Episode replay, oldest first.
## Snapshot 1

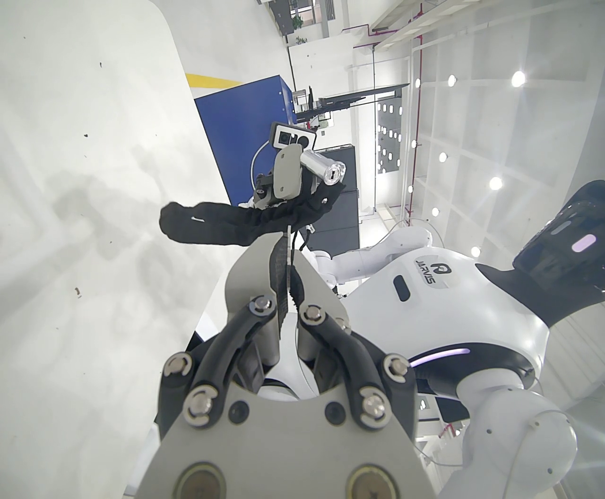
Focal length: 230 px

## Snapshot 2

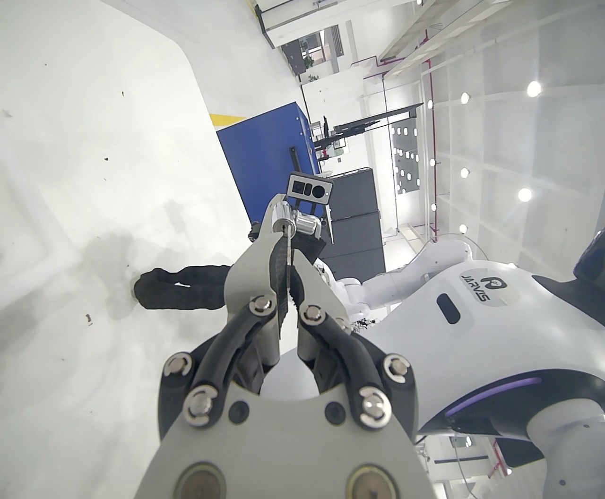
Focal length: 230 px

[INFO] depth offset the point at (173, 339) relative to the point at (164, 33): -115.6 centimetres
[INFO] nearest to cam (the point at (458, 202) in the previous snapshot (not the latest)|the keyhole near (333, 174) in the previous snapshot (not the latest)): the keyhole near (333, 174) in the previous snapshot (not the latest)
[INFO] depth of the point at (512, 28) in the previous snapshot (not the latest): 294.6 centimetres
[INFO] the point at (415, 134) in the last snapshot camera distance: 578.9 centimetres
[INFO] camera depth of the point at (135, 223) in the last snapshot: 30.4 centimetres
